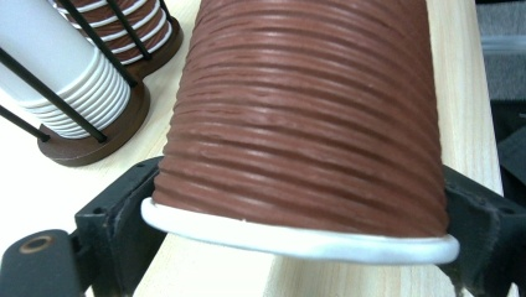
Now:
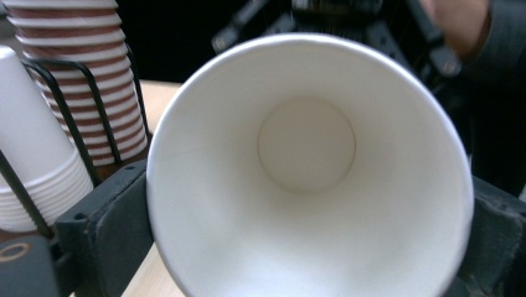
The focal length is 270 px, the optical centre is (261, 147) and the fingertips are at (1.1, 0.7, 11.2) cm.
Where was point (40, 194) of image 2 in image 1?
[77, 101]
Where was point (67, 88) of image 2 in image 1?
out of view
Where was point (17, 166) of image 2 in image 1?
[42, 75]
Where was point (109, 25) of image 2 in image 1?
out of view
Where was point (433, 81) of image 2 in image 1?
out of view
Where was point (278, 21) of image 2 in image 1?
out of view
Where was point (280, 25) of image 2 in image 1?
out of view
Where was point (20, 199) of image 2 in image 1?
[60, 108]
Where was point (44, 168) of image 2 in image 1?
[70, 73]
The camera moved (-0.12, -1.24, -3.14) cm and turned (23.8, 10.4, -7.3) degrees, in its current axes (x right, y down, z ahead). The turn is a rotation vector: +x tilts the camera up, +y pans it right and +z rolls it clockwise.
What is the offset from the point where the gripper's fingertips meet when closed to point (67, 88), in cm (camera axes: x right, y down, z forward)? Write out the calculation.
Match in image 1: out of view, so can't triangulate
Estimated depth ≈ 24.5 cm
Right of the camera ≈ -17.9 cm
Down from the camera ≈ -5.5 cm
From the fingertips = (right, down, depth) - fingertips = (-17.9, -5.5, 24.5) - (1.1, 0.7, 11.2) = (-19.0, -6.2, 13.3) cm
Between the fingers? no
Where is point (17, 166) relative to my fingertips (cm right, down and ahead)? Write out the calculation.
Match in image 1: (42, 75)
Lens distortion: small
Without the rotation = (42, 75) rotated by (-23.8, -10.4, 7.3) degrees = (-34, 152)
Shift in x = -34 - 17 = -51 px
Pixels from centre = -34 - 261 = -295 px
Depth = (focal length × move right - pixels from centre × move ahead) / shift = (270 × (-0.12) - (-295) × (-3.14)) / (-51) = (-32.4 - 926.3) / (-51) = -958.7 / (-51) = 18.8 cm
Right of the camera ≈ -17.2 cm
Down from the camera ≈ 1.3 cm
From the fingertips = (right, down, depth) - fingertips = (-17.2, 1.3, 18.8) - (1.1, 0.7, 11.2) = (-18.3, 0.6, 7.6) cm
Between the fingers? no
